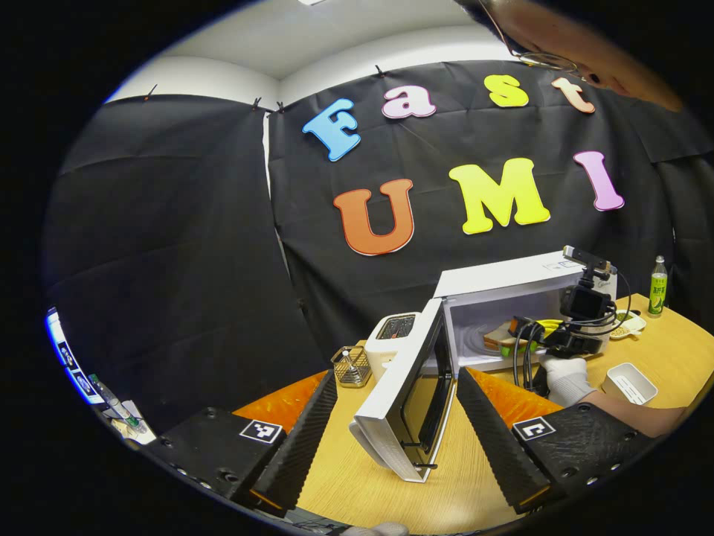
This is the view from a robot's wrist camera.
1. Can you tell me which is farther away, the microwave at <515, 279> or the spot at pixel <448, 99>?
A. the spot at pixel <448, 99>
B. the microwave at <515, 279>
A
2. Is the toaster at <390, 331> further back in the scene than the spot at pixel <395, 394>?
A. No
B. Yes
B
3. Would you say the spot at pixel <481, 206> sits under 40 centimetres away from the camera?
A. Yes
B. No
B
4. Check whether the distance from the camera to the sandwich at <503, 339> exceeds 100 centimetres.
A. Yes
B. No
B
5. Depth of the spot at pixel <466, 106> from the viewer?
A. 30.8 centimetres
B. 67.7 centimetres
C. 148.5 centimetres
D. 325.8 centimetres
B
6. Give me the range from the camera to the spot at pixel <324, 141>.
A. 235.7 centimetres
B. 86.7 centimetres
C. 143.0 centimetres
B
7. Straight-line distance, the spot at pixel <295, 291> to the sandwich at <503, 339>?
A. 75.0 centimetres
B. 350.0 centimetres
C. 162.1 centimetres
A
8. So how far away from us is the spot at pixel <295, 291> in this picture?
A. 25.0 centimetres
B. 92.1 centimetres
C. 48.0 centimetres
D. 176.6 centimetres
B
